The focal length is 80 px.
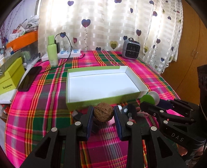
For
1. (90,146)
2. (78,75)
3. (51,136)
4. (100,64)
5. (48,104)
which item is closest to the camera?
(51,136)

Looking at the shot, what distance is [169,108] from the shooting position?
11.8 centimetres

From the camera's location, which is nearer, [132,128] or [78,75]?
[132,128]

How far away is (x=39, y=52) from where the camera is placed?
38.8 cm

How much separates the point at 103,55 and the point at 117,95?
325 millimetres

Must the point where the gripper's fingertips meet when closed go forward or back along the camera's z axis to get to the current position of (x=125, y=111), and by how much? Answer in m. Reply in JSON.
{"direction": "forward", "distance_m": 0.046}

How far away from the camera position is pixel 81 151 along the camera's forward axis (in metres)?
0.116

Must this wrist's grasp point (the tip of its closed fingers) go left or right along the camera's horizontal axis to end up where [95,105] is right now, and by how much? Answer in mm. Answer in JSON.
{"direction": "left", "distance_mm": 20}

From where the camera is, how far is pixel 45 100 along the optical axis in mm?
187

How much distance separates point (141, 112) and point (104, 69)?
0.653 ft

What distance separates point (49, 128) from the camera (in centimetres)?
13.4

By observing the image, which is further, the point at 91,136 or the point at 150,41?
the point at 150,41

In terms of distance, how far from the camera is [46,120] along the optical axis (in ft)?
0.480

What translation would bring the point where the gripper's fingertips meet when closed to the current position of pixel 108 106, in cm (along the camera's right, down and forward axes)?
(0.8, -0.9, -2.0)

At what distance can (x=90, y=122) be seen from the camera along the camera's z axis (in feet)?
0.279

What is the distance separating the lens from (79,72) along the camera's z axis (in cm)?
27.1

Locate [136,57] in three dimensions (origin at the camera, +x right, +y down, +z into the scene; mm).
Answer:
(212, -200, 460)

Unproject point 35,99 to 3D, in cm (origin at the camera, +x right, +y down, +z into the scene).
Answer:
(-21.4, 3.6, 18.0)

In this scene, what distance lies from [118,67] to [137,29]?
0.538 m

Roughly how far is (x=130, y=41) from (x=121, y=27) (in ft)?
0.653

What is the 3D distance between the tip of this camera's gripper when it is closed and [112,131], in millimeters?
70

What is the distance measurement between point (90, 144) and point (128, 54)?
488mm

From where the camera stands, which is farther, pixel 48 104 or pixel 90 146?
pixel 48 104

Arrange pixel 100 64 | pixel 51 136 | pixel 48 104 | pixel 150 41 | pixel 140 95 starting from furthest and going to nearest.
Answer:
1. pixel 150 41
2. pixel 100 64
3. pixel 140 95
4. pixel 48 104
5. pixel 51 136

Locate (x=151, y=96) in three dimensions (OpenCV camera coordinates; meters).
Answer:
(0.088, 0.016, 0.127)

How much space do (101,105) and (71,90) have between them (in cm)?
15.1

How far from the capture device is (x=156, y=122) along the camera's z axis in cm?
17.6
